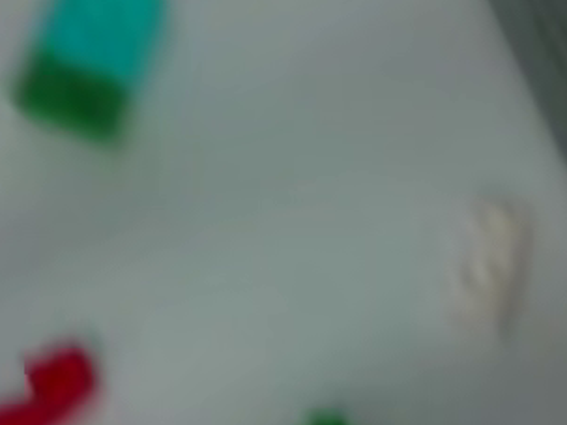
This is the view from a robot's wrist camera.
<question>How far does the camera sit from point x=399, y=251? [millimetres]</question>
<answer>about 318 mm</answer>
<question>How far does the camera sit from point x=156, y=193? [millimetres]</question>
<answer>about 330 mm</answer>
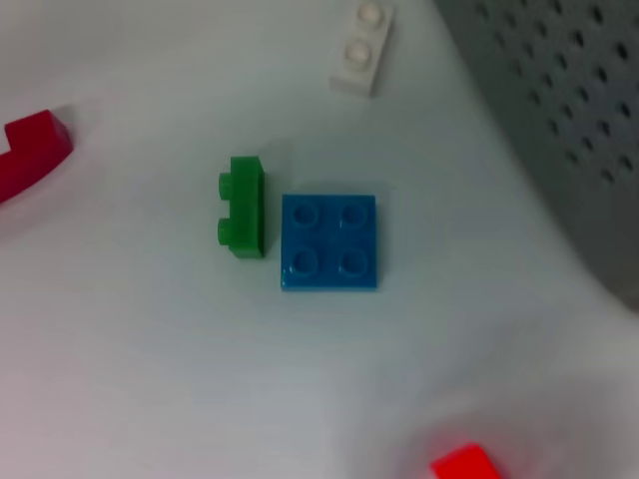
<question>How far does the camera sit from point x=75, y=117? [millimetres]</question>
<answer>about 222 mm</answer>
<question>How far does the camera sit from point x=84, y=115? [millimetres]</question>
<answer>about 222 mm</answer>
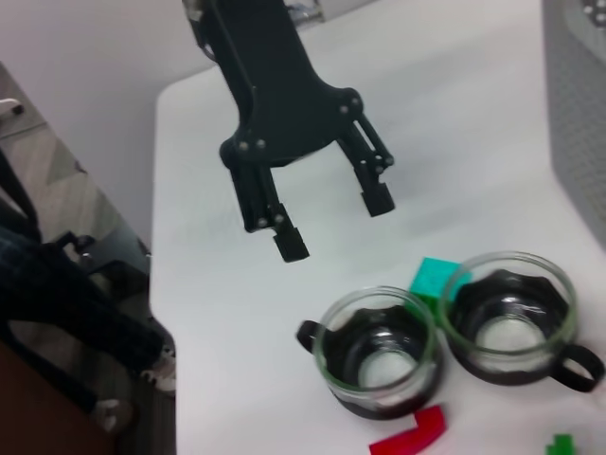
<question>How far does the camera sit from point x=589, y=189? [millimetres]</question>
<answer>about 375 mm</answer>
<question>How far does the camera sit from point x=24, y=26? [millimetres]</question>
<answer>about 703 mm</answer>
